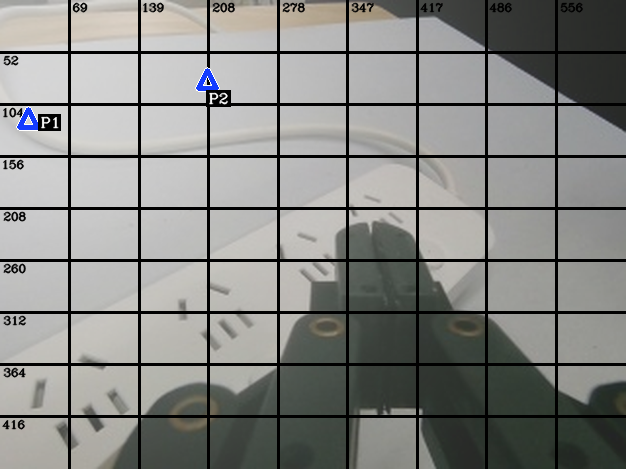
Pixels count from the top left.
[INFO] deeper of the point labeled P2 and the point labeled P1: point labeled P2
